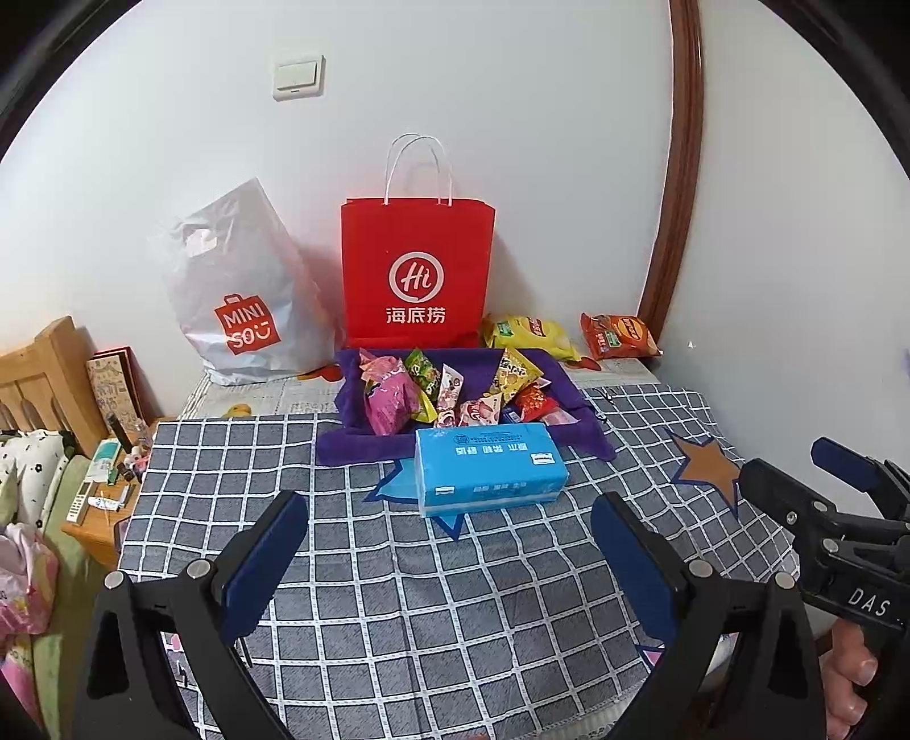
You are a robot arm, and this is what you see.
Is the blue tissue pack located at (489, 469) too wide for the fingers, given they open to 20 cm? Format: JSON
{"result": false}
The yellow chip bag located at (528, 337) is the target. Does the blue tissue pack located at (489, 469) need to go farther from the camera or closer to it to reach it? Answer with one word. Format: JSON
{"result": "farther"}
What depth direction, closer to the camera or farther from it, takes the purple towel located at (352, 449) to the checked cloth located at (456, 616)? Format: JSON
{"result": "closer"}
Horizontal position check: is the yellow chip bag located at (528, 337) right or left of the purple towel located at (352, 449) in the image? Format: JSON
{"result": "right"}
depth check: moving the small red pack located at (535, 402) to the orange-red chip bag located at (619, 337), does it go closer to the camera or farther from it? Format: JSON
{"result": "farther"}
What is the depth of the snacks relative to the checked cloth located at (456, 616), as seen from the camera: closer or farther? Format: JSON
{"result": "farther"}
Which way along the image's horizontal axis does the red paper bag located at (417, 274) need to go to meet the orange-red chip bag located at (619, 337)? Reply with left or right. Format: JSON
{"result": "right"}
